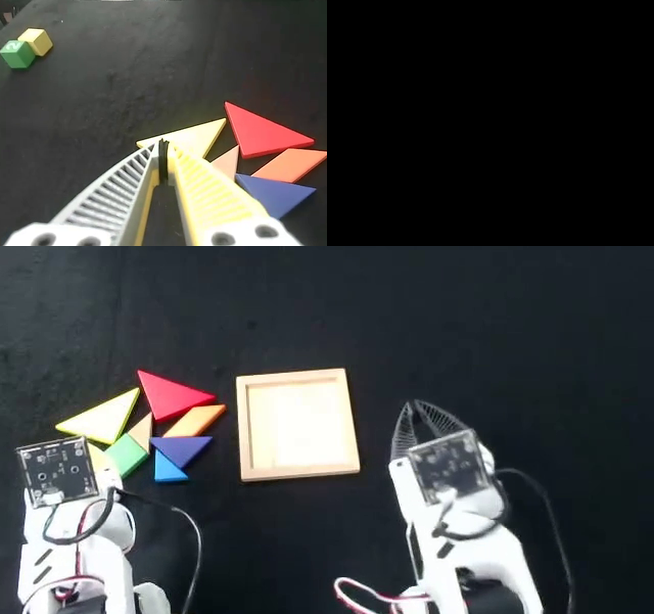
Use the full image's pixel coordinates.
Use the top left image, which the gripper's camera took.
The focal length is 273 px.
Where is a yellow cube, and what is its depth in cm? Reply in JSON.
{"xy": [36, 41], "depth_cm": 40.3}
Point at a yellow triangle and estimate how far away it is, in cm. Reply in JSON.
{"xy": [187, 138], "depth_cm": 28.4}
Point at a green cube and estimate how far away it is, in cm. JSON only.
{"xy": [17, 55], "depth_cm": 38.4}
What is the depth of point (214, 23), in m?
0.413
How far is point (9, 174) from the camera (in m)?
0.289
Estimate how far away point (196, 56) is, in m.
0.372
